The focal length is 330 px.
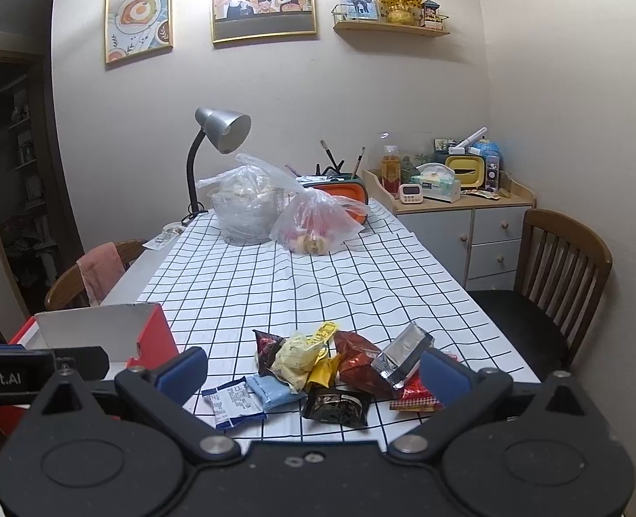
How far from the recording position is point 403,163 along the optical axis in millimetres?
1175

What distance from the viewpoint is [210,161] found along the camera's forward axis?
116.3 centimetres

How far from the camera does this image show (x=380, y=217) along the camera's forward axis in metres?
0.99

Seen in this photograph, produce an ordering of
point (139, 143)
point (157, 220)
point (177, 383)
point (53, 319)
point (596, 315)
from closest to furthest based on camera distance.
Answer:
point (177, 383), point (53, 319), point (596, 315), point (139, 143), point (157, 220)

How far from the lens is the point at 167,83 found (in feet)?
3.33

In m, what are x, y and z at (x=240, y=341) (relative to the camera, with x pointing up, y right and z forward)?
(-0.134, -0.125, 0.509)

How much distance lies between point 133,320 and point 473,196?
1.13 meters

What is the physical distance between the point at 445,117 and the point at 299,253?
0.91m

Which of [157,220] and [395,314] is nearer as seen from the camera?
[395,314]

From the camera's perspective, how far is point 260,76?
3.489 ft

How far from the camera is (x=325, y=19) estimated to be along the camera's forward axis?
1.00m

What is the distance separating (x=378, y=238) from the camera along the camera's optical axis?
0.84 metres

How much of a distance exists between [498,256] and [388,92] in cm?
75.1

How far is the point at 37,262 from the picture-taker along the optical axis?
2.48m

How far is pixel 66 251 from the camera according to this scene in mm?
2280

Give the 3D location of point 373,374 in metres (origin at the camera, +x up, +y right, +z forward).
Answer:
(-0.135, 0.065, 0.363)

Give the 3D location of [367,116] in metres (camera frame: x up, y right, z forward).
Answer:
(0.546, 0.189, 1.169)

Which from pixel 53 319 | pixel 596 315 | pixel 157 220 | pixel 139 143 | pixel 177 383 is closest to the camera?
pixel 177 383

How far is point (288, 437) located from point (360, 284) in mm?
365

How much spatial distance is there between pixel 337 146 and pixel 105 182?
37.56 inches

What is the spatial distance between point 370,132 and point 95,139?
1.11 metres

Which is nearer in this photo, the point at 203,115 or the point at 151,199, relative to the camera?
the point at 203,115

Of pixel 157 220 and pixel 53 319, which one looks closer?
pixel 53 319
